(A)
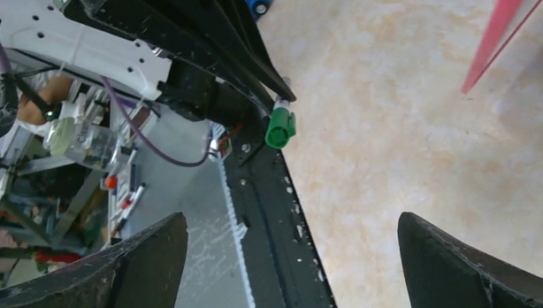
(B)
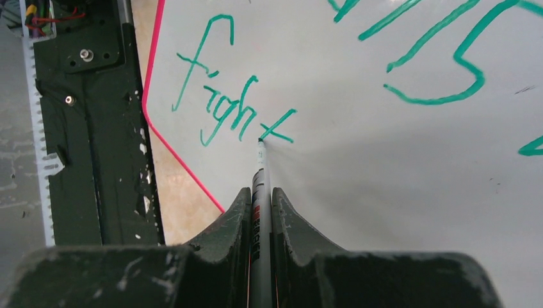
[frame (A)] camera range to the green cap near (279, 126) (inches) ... 7.5
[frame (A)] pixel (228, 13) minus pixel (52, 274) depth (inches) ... 6.0
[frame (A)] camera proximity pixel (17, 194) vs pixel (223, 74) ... pixel (223, 74)
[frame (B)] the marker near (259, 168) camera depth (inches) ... 6.4
